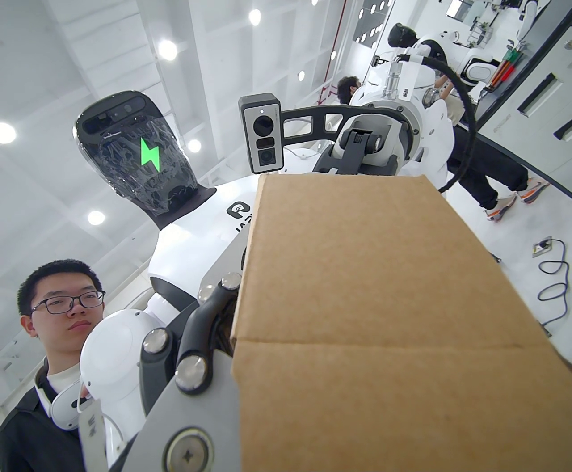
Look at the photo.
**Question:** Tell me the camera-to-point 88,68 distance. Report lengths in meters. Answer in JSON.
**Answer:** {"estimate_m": 2.90}

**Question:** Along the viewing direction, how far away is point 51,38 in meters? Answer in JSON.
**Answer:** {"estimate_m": 2.42}

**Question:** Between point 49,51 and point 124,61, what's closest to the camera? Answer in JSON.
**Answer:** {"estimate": "point 49,51"}

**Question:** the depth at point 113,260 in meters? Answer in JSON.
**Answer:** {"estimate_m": 4.59}

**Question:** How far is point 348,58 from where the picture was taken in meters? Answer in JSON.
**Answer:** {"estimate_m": 6.08}

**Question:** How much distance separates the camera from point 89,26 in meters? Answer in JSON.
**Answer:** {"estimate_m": 2.63}

